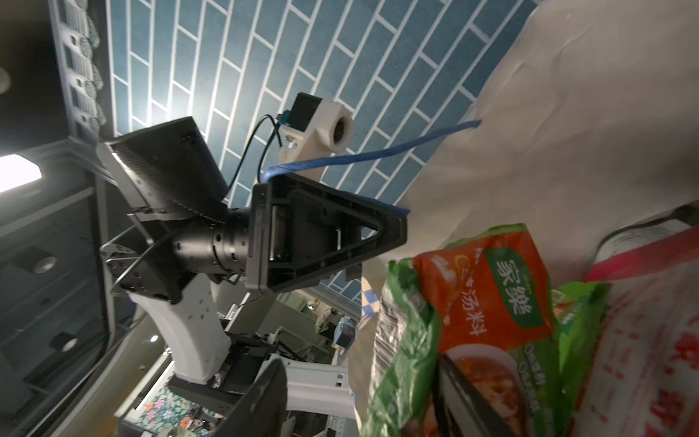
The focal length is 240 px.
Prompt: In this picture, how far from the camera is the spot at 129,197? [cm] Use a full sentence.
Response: Looking through the camera, the spot at 129,197 is about 18.7 centimetres away.

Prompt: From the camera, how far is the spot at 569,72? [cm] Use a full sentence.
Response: From where the picture was taken, the spot at 569,72 is about 15.9 centimetres away.

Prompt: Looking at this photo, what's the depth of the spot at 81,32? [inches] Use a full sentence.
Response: The distance between the lens and the spot at 81,32 is 17.6 inches.

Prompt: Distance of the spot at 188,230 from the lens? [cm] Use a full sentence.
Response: From the lens, the spot at 188,230 is about 20.5 centimetres away.

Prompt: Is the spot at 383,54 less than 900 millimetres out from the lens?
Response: Yes

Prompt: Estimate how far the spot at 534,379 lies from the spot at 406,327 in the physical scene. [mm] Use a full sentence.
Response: The distance of the spot at 406,327 from the spot at 534,379 is about 75 millimetres.

